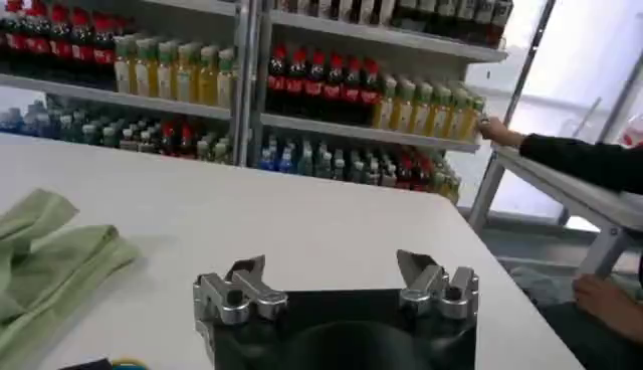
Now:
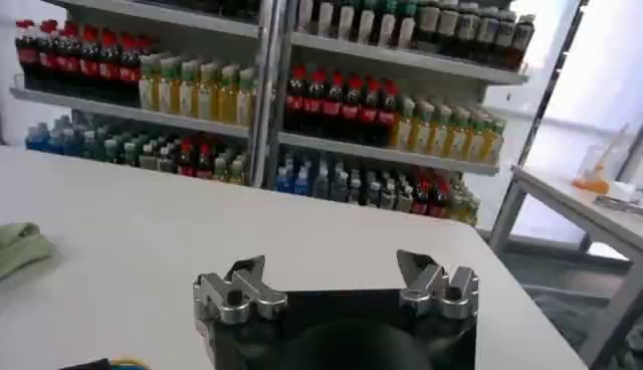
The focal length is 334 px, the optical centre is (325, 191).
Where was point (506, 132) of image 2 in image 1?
[486, 109]
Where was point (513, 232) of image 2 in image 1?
[492, 208]
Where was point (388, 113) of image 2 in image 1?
[370, 92]
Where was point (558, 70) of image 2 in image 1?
[534, 48]
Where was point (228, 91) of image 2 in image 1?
[208, 73]
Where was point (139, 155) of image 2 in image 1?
[119, 140]
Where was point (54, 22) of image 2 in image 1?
[20, 1]
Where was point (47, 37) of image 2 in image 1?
[13, 17]
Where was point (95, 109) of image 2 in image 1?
[70, 92]
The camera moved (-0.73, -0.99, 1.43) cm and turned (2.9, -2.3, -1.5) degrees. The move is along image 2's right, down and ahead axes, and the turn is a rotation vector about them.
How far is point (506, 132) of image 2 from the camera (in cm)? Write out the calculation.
Match in image 1: (486, 109)
Lens distortion: small
With the camera's turn undone = (486, 109) rotated by (-2.9, 2.3, 1.5) degrees = (503, 130)
Disparity in x = 503 - 506 = -3 px, too small to triangulate
Depth: about 176.0 cm
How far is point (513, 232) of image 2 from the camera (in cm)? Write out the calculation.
Match in image 1: (492, 208)
Lens distortion: small
With the camera's turn undone = (492, 208) rotated by (-2.9, 2.3, 1.5) degrees = (509, 230)
Disparity in x = 509 - 513 = -4 px, too small to triangulate
Depth: about 217.3 cm
